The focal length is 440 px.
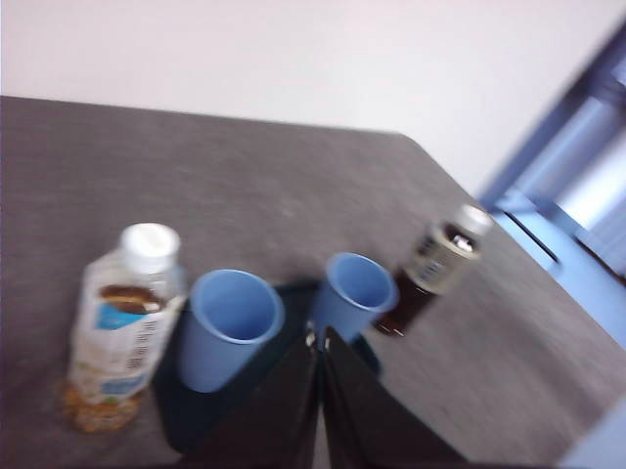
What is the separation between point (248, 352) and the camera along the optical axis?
1.313ft

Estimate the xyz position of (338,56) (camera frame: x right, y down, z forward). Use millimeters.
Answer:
(38, -369, 918)

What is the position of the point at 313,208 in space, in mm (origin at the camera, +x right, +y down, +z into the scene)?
(-12, -47, 783)

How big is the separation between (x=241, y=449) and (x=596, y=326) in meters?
1.008

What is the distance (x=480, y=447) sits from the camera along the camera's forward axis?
1.816ft

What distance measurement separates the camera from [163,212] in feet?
2.031

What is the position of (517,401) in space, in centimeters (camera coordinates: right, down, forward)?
(28.4, 23.9, 64.1)

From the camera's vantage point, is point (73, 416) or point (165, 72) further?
point (165, 72)

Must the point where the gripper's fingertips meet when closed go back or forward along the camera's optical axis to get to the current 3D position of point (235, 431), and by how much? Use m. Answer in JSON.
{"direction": "back", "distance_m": 0.048}

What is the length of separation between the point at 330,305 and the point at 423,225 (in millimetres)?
456

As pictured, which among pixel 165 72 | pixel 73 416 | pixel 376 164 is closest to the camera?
pixel 73 416

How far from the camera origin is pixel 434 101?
120.3cm

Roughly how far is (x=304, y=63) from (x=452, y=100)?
0.534 meters

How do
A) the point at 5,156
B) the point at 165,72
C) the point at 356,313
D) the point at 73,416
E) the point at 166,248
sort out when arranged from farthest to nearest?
the point at 165,72 → the point at 5,156 → the point at 356,313 → the point at 73,416 → the point at 166,248

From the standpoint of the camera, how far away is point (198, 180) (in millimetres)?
703

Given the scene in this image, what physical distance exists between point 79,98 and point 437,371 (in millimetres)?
690

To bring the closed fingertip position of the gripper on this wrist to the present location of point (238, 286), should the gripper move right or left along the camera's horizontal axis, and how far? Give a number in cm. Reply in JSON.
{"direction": "left", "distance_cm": 8.3}

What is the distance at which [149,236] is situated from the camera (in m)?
0.287

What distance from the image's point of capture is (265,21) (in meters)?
0.780

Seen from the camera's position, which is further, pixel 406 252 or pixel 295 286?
pixel 406 252

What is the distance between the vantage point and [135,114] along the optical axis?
0.759m

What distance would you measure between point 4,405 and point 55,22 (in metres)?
0.515

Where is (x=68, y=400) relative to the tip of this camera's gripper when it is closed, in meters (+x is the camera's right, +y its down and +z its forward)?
(-0.208, 0.107, 0.245)

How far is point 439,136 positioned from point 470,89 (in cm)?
15.9

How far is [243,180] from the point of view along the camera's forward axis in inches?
29.73

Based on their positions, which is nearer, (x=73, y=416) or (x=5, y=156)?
(x=73, y=416)

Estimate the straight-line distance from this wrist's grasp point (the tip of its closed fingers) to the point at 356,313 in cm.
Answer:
37.0
